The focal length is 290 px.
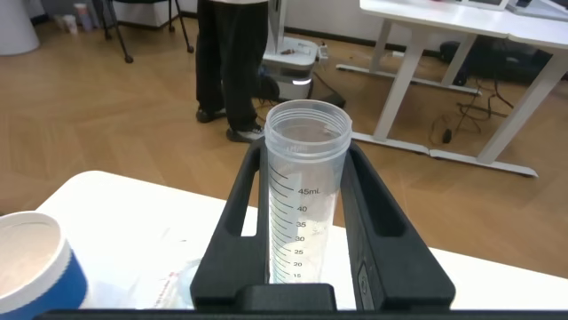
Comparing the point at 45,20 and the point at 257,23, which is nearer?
the point at 257,23

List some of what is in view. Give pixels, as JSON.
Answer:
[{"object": "empty graduated tube", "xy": [302, 204]}]

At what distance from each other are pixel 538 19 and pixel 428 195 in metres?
0.972

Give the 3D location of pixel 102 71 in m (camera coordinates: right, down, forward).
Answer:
(-1.255, -0.621, 2.020)

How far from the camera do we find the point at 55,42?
2300 mm

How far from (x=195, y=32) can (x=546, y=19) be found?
8.324 ft

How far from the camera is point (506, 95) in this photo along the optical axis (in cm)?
235.4

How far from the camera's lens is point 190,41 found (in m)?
2.570

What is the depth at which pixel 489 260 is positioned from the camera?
1.179m

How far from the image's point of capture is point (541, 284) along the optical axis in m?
0.331

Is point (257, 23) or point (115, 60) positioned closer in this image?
point (257, 23)

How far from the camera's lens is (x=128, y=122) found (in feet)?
5.341

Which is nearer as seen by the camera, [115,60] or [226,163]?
[226,163]

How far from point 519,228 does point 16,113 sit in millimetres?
2681

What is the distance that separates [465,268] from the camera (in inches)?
13.25

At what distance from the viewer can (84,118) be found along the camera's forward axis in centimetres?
162.1

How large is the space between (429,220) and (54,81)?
2385mm

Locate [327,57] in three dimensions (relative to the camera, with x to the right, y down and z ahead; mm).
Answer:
(402, -853, 2405)
